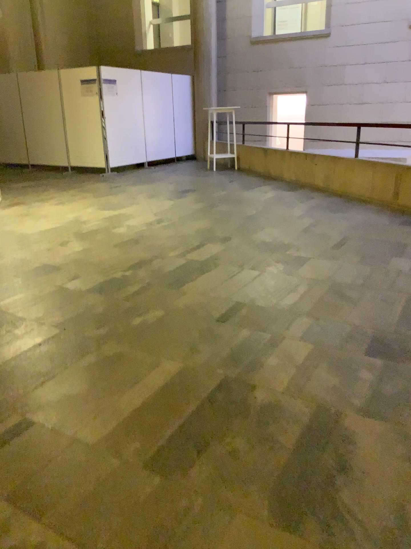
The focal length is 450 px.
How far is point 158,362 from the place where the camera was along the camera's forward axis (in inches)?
81.6

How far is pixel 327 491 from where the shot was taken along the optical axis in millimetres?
1351

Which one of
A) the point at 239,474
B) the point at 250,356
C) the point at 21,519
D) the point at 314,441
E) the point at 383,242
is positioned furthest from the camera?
the point at 383,242

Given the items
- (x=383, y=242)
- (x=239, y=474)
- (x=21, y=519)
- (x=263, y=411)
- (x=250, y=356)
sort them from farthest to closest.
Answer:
(x=383, y=242) > (x=250, y=356) > (x=263, y=411) > (x=239, y=474) > (x=21, y=519)

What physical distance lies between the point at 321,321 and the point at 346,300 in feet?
1.17

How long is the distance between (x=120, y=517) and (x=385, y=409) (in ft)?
3.39

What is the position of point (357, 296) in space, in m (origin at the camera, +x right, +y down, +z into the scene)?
(0.93, 0.17, 2.76)

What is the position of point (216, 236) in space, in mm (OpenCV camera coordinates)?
(105, -295, 4121)

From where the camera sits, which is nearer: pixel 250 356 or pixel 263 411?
pixel 263 411

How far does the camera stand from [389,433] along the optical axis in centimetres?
159

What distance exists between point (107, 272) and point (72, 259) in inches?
17.5

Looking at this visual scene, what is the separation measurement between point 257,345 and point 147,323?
0.61 m

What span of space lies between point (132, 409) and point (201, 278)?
56.3 inches

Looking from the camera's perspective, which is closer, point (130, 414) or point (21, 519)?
point (21, 519)

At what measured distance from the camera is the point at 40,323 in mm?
2453

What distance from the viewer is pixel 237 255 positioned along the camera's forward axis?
140 inches

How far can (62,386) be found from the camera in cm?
190

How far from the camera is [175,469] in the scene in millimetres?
1440

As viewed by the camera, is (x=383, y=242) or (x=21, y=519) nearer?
(x=21, y=519)

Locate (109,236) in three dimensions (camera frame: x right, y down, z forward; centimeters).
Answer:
(-87, -30, 413)

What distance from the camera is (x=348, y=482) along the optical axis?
138 cm

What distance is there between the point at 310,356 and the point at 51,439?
1159 millimetres

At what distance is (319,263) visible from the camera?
11.0 feet
